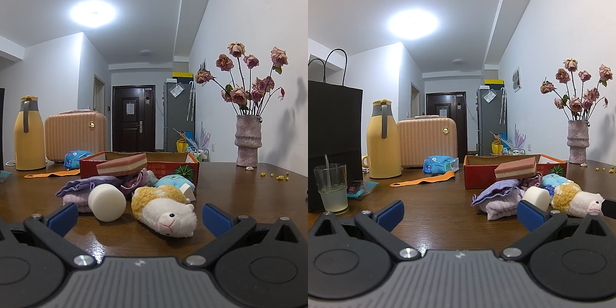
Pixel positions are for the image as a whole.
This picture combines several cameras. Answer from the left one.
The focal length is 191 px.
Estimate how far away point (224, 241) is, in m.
0.07
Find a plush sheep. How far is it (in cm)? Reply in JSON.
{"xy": [163, 211], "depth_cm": 25.3}
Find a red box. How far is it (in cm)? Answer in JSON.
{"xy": [162, 169], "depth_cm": 48.6}
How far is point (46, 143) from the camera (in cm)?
84.7
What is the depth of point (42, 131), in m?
0.73
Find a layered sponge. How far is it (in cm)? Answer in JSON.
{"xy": [123, 167], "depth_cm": 39.9}
